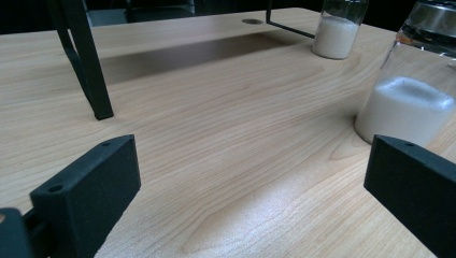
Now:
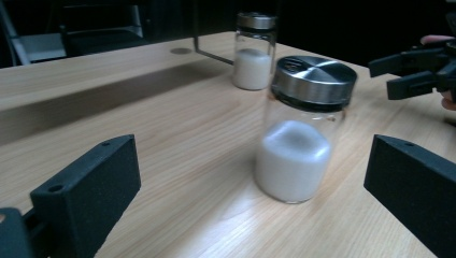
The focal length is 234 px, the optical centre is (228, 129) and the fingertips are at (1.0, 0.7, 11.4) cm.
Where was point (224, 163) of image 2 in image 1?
[322, 115]
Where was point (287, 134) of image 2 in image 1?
[403, 86]
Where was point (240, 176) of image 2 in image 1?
[341, 128]
